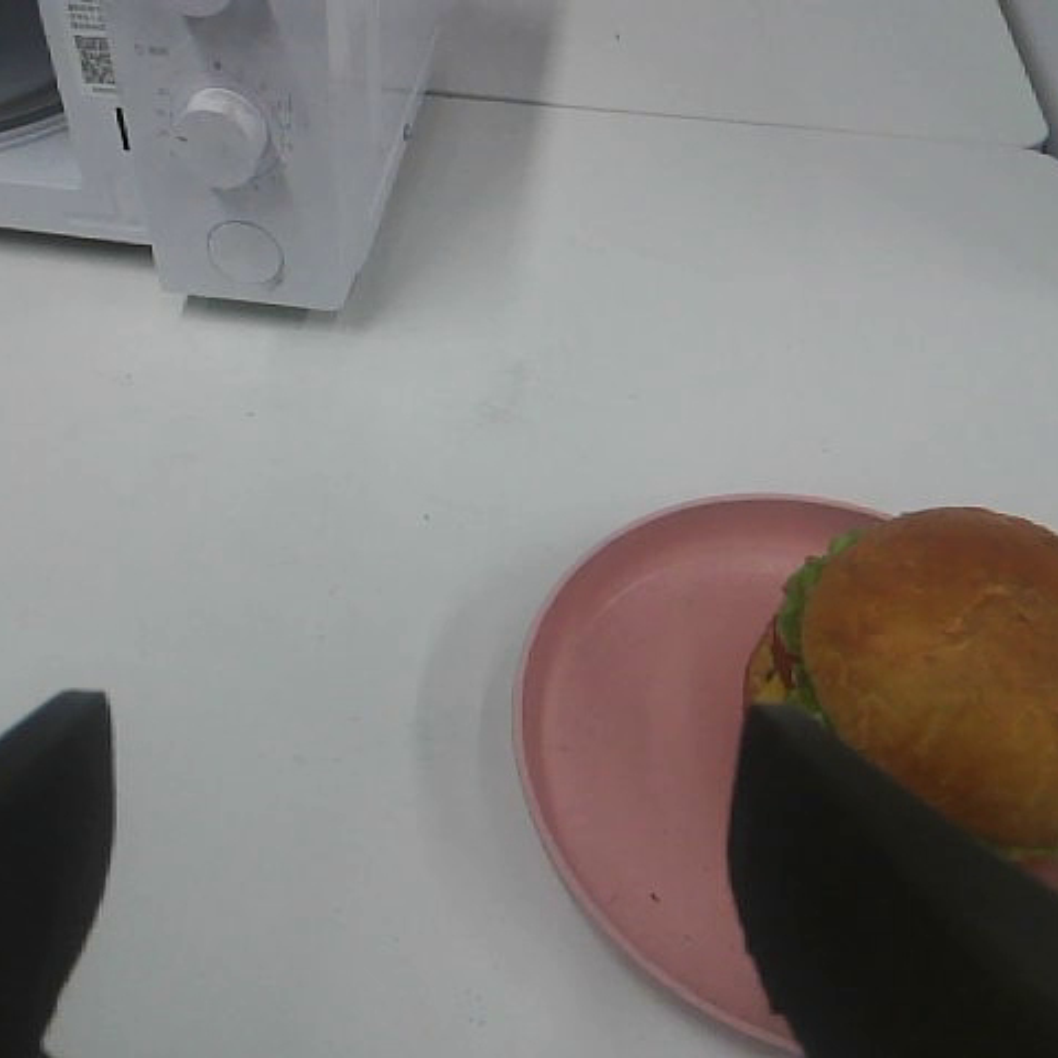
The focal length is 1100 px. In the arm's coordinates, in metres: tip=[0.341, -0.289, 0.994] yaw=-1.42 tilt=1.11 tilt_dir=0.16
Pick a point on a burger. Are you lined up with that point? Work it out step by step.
Burger: pixel (964, 673)
Where the gripper would land if lowered vertically: below the picture
Offset right in the picture ≈ 0.151 m
Offset up in the picture ≈ 0.113 m
Picture right, in the arm's axes = (cos(yaw), sin(yaw)) = (cos(-1.42), sin(-1.42)) = (0.150, -0.989)
Picture up, in the arm's axes = (-sin(yaw), cos(yaw)) = (0.989, 0.150)
Move = offset right × picture right + offset up × picture up = 0.151 × (0.150, -0.989) + 0.113 × (0.989, 0.150) = (0.134, -0.132) m
New position = tip + move = (0.341, -0.289) + (0.134, -0.132) = (0.475, -0.421) m
Distance to move = √(0.134² + (-0.132)²) = 0.188 m
Lined up (within 0.02 m)? 0.188 ≥ 0.02, so no
